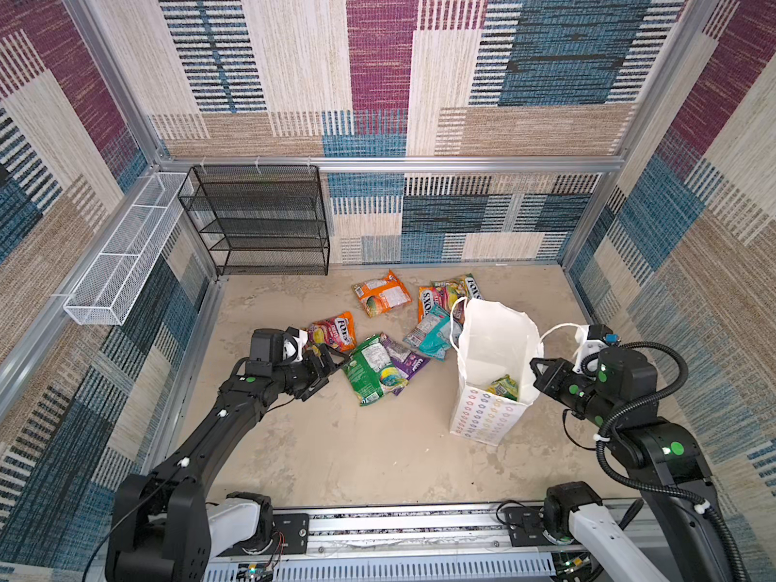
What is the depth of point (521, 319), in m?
0.774
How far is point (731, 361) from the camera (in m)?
0.698
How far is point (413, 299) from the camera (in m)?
1.137
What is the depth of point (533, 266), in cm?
128.1
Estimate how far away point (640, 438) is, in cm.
45.9
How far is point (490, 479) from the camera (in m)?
0.819
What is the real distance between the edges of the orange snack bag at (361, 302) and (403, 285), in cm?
14.3
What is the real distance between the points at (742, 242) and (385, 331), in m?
0.773
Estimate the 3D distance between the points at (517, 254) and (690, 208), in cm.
52.6
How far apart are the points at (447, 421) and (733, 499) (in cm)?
55.0
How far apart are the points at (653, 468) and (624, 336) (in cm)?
66.4
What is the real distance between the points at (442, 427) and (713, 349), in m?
0.575
